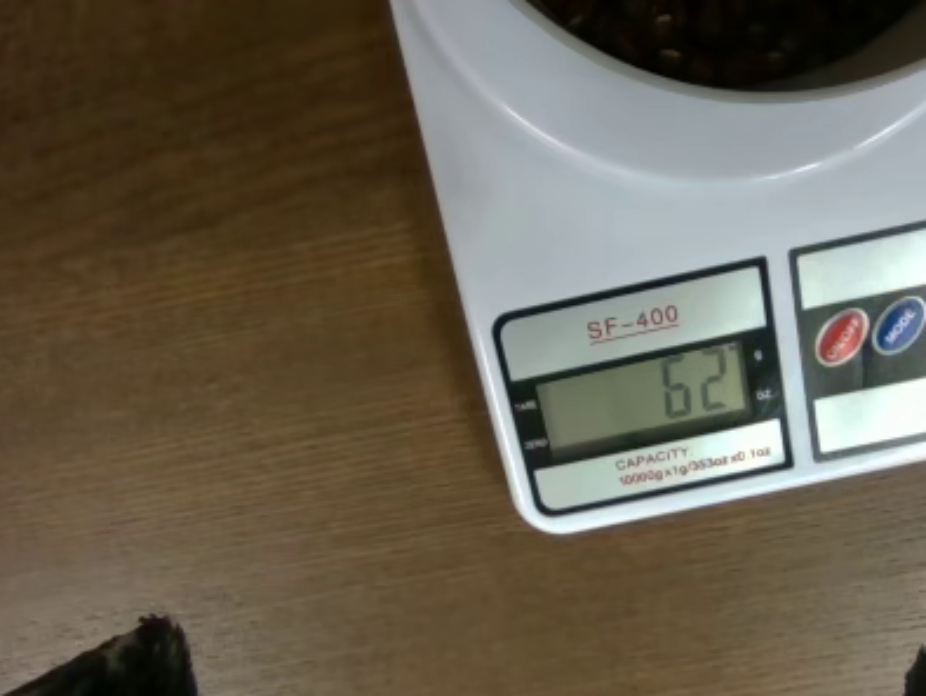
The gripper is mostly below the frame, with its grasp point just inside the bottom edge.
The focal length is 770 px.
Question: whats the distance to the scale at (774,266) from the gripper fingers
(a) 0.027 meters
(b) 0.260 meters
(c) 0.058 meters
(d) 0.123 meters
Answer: (d) 0.123 meters

